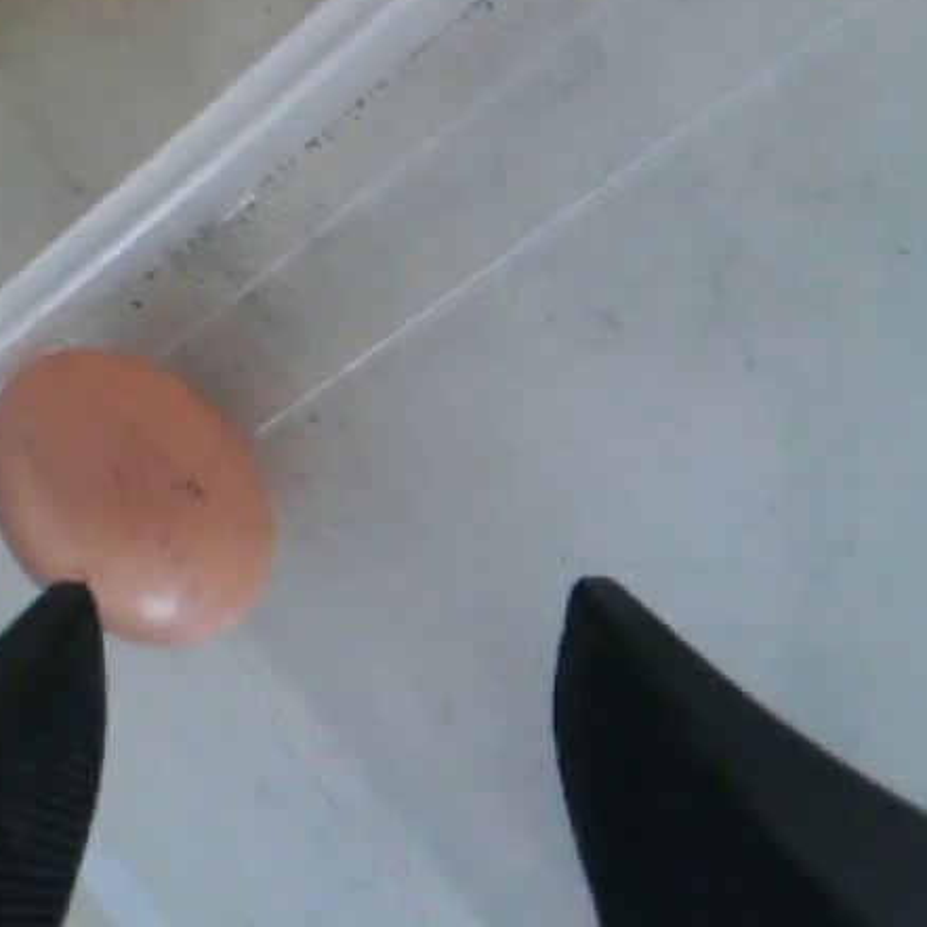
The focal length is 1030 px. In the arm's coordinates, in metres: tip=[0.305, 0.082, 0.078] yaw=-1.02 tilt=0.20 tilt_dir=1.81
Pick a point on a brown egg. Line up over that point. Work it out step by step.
Brown egg: pixel (125, 486)
Where the gripper would land: (407, 423)
Offset right in the image ~ -0.041 m
Offset up in the image ~ 0.000 m
Image right, in the arm's axes = (cos(yaw), sin(yaw)) = (cos(-1.02), sin(-1.02)) = (0.523, -0.852)
Image up, in the arm's axes = (-sin(yaw), cos(yaw)) = (0.852, 0.523)
Move = offset right * image right + offset up * image up = -0.041 * (0.523, -0.852) + 0.000 * (0.852, 0.523) = (-0.021, 0.035) m
Target = tip + move = (0.305, 0.082) + (-0.021, 0.035) = (0.284, 0.117) m
Distance to move = sqrt((-0.021)**2 + 0.035**2) = 0.041 m
Lined up before moving (within 0.02 m)? 0.041 >= 0.02, so no
